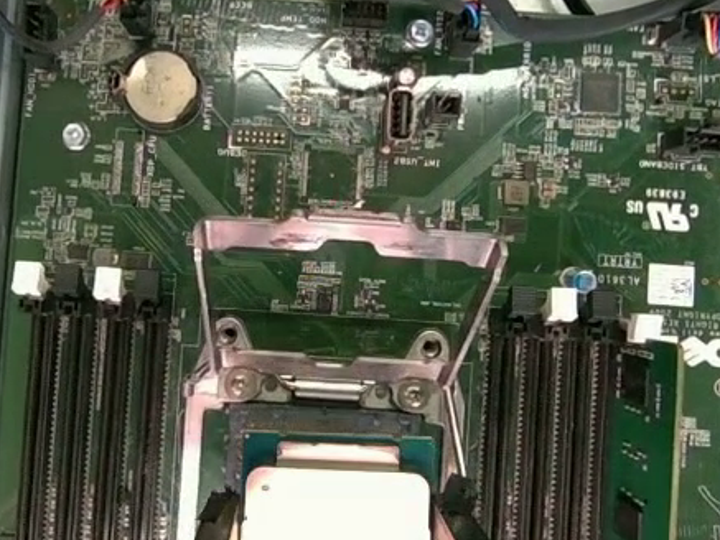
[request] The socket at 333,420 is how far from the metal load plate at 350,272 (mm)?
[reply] 41
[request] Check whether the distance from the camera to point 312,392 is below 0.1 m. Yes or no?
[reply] no
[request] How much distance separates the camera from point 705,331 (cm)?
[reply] 19.2
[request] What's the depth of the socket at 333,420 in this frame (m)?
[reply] 0.164
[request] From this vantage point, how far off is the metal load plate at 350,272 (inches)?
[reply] 7.2
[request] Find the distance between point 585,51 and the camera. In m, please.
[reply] 0.189
